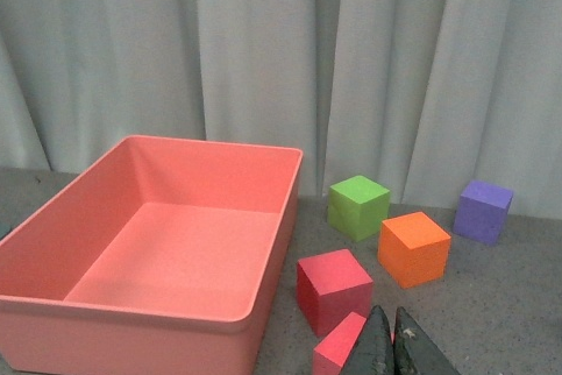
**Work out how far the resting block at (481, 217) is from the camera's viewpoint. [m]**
0.63 m

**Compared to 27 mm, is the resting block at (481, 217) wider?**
yes

